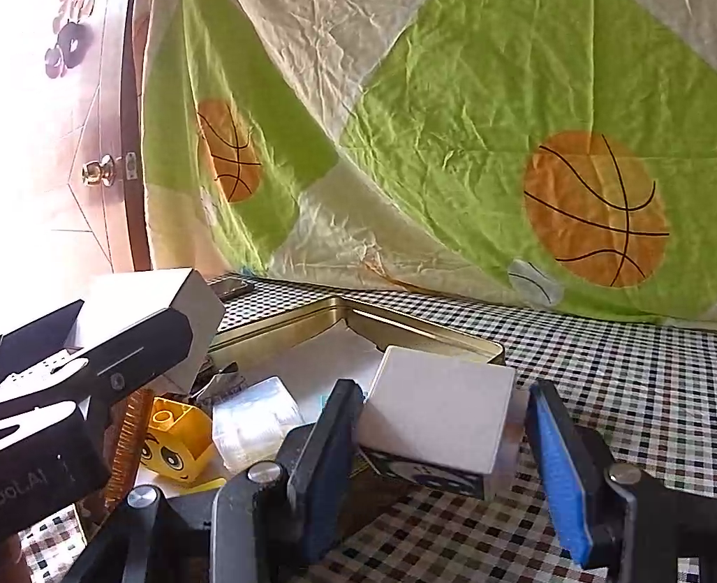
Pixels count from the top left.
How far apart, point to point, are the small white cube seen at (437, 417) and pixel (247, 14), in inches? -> 25.2
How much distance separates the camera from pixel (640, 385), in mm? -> 293
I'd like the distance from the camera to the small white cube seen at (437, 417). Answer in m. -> 0.104
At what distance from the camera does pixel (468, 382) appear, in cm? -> 10.8
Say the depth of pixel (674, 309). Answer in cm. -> 35.5
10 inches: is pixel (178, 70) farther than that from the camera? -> yes
